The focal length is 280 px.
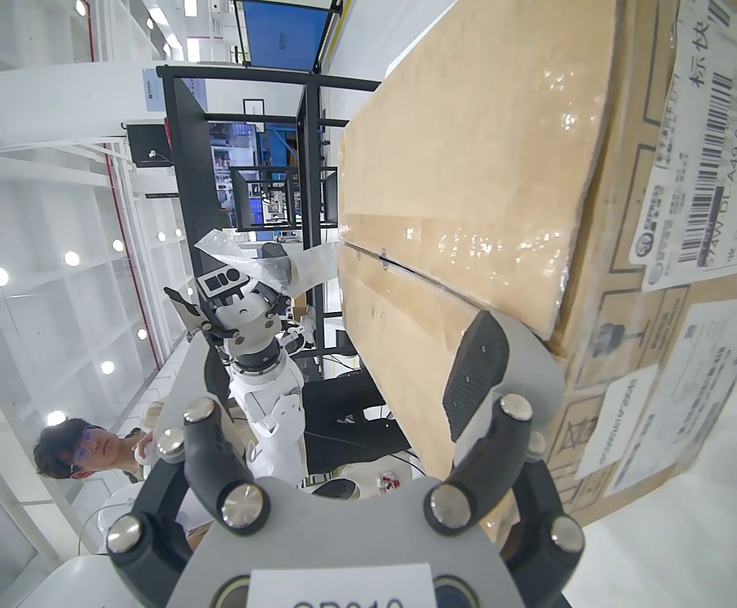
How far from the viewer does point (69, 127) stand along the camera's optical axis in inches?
109.04

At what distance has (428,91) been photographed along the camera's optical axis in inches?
4.91

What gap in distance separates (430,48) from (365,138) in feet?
0.30

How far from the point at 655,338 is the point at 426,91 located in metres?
0.14

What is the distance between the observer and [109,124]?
2869 millimetres

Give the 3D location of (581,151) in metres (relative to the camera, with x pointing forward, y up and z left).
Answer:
(0.078, 0.044, -0.066)

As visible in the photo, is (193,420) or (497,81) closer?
(193,420)

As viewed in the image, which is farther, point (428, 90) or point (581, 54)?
point (428, 90)

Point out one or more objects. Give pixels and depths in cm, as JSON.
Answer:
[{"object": "box", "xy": [461, 144], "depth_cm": 11.0}]

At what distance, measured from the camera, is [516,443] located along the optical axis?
60mm

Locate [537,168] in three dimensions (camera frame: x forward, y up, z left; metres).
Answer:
(0.085, 0.042, -0.056)

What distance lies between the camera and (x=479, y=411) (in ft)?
0.23

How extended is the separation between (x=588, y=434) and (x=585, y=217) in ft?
0.24

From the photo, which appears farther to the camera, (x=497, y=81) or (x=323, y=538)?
(x=497, y=81)

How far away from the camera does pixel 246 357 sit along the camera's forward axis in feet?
1.07

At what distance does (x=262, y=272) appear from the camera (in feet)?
1.03

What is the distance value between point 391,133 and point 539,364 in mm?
149

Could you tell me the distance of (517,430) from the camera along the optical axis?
0.202ft
